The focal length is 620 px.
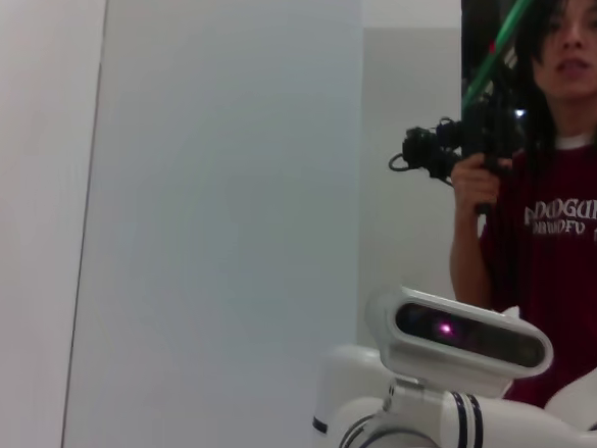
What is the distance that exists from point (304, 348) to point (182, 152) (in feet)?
1.081

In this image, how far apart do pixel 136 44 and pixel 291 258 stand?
16.00 inches

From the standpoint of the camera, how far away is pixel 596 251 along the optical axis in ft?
3.364

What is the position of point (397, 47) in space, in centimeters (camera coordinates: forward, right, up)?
(213.0, 33.6, 60.1)

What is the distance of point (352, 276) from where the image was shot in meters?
0.859

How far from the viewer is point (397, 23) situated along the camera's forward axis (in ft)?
7.053

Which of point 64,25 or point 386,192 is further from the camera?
point 386,192

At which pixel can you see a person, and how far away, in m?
(557, 205), 1.085 m

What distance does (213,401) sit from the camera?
2.696ft

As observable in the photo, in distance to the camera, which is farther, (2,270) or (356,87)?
(356,87)

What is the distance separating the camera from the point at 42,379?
2.500ft

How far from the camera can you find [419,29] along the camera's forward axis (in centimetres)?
213.7

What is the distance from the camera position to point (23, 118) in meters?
0.709

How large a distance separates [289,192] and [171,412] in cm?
33.7

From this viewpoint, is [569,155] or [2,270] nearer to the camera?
[2,270]

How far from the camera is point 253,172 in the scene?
887mm

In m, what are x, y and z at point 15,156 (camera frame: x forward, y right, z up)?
(0.691, -0.316, 0.075)

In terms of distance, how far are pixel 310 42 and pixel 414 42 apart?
4.266 ft
